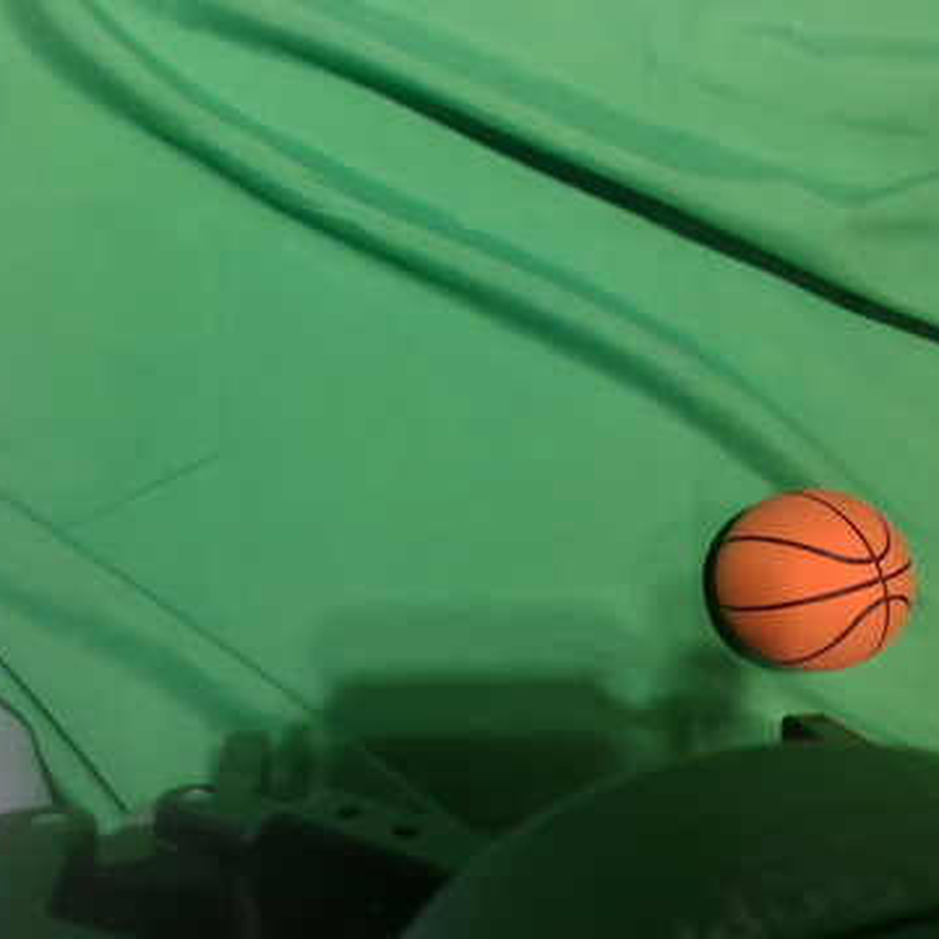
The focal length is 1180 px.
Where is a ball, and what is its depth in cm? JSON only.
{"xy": [815, 582], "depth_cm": 37.2}
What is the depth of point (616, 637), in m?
0.423
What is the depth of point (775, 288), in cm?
42.2
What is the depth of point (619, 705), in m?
0.423
